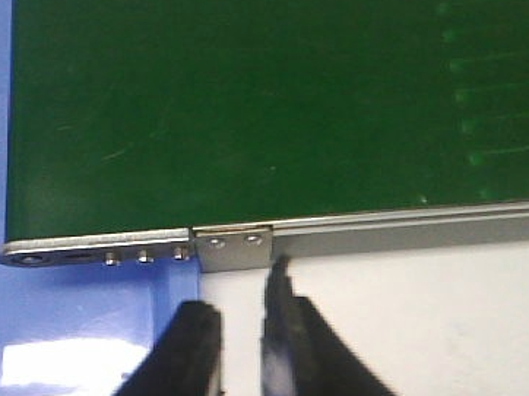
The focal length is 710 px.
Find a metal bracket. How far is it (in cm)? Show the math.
Location: (222, 247)
Edges: (195, 249), (272, 246)
Apparent span = √((272 − 195)² + (249 − 246)²) = 77 px
True span ≈ 3.4 cm
Depth = focal length × true span / apparent span = 710 × 3.4 / 77 = 31.4 cm
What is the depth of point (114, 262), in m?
0.30
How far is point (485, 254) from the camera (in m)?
0.36
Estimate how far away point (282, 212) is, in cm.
29.6
